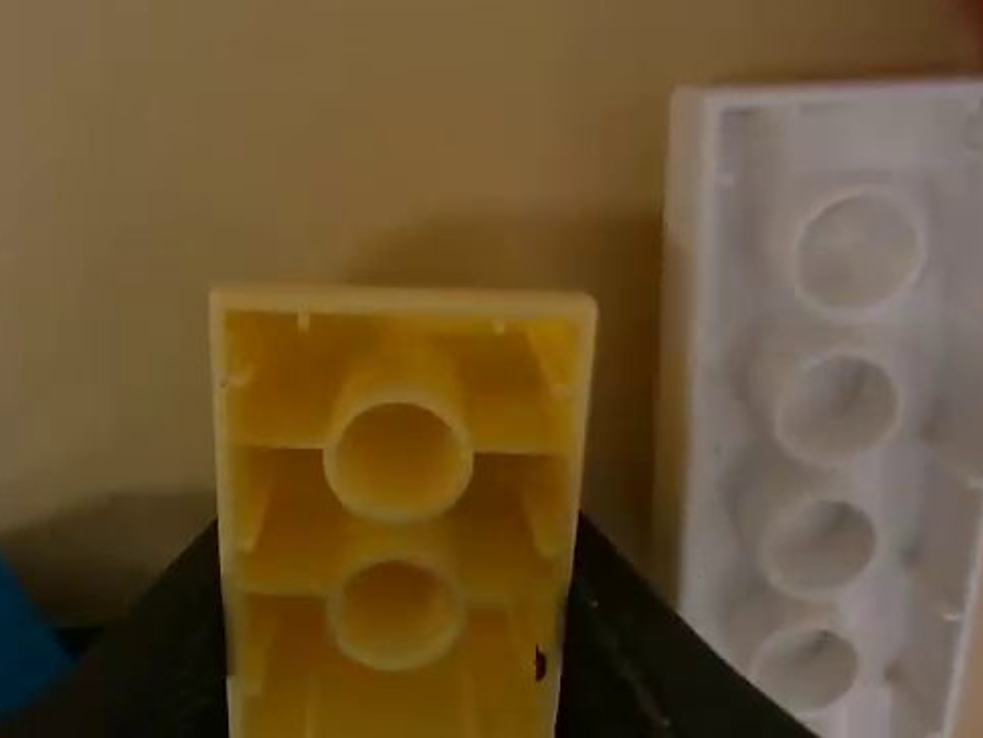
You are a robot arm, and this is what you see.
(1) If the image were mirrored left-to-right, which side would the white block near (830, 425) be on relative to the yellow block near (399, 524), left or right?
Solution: left
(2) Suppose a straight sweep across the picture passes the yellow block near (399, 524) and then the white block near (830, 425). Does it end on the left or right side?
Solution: right
